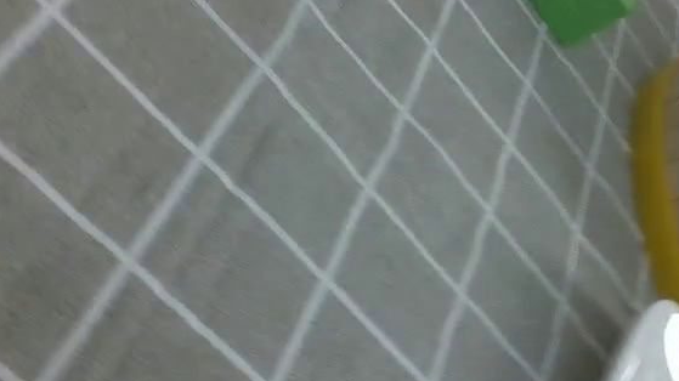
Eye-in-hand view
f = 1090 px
- Tell me the distance from the viewpoint to the point at (228, 318).
1) 503 mm 2) 237 mm
- 2)
- Find the depth of the point at (660, 29).
1) 902 mm 2) 1543 mm 3) 527 mm 4) 308 mm
- 3)
- How much further from the lens than the point at (503, 324) is the point at (677, 238)?
1) 28 mm 2) 54 mm 3) 103 mm 4) 195 mm
- 3)
